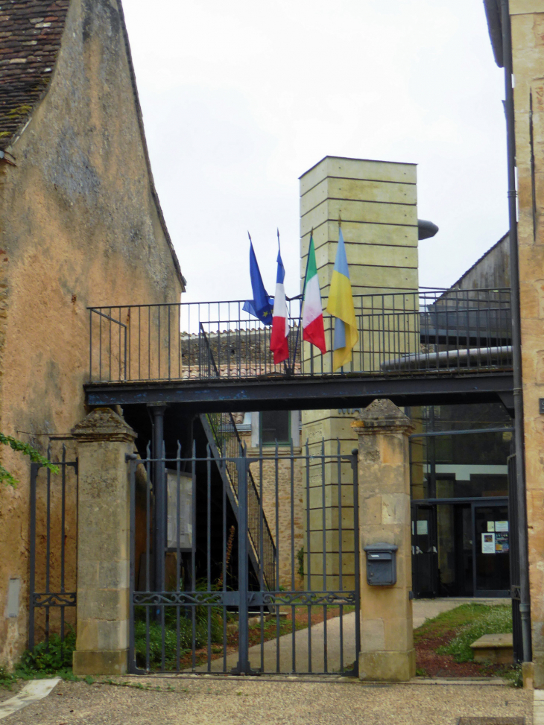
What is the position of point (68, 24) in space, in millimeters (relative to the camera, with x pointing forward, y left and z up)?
(11430, 2656, 4416)

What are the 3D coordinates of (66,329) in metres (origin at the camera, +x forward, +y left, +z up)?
(10.83, 2.54, 0.41)

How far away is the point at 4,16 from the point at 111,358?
15.6ft

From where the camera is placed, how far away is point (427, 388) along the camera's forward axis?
36.3ft

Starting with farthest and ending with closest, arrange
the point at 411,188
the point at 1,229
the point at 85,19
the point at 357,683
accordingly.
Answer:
the point at 411,188 → the point at 85,19 → the point at 1,229 → the point at 357,683

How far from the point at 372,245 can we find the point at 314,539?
6.49m

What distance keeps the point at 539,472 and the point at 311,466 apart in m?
12.0

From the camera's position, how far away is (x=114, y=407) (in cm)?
1159

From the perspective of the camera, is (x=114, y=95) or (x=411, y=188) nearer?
(x=114, y=95)

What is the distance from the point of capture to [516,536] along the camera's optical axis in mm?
8273

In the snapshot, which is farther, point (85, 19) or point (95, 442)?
point (85, 19)

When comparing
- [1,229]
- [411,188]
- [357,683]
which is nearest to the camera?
[357,683]

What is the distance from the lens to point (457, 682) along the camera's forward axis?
7691mm

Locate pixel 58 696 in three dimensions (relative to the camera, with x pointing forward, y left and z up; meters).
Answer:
(7.57, 1.85, -2.89)

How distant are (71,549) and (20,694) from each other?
2.84 m

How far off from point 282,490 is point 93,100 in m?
11.3

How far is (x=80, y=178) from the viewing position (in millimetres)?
11516

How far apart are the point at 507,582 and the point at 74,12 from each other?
12385 mm

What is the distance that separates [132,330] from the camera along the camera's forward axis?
43.6 ft

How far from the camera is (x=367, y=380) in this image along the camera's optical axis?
440 inches

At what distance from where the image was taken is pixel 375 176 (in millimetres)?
19328

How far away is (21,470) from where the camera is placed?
923 cm
